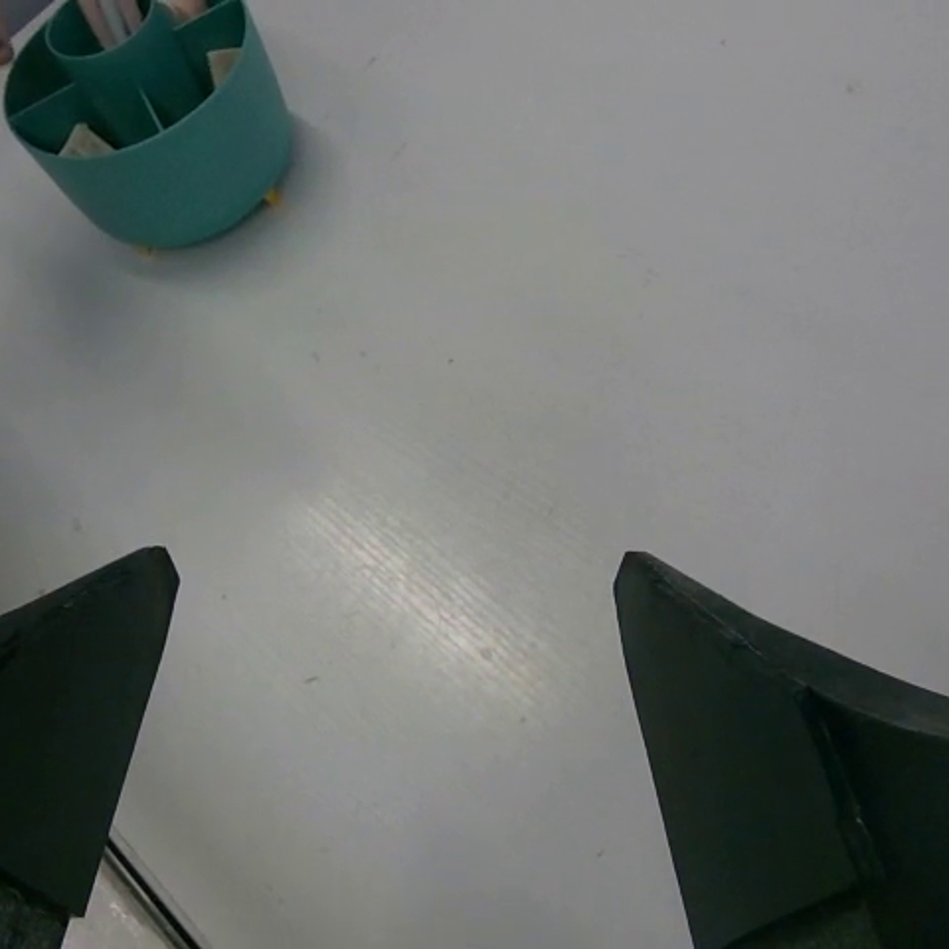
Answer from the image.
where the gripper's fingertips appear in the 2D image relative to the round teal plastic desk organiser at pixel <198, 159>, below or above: Below.
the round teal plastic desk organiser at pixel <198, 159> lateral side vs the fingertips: Left.
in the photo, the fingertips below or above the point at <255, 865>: Above.
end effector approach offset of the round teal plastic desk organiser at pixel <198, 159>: 0.313 m.
